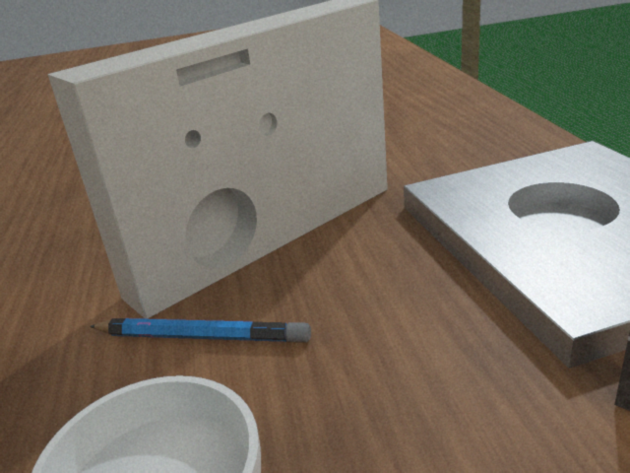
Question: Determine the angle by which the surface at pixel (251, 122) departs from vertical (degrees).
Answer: 0 deg

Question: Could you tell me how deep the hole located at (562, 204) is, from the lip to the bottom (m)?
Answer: 0.01 meters

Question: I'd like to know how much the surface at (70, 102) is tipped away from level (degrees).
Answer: 90 deg

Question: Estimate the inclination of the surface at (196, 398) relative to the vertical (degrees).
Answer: 6 deg

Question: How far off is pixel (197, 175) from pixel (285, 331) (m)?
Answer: 0.07 meters

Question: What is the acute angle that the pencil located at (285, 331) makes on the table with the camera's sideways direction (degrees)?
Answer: 10 deg

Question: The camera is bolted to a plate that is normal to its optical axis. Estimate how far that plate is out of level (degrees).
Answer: 60 deg

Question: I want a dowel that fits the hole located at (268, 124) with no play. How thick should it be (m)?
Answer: 0.01 meters

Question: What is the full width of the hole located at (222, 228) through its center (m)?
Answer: 0.04 meters

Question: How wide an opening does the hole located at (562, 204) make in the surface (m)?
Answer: 0.05 meters

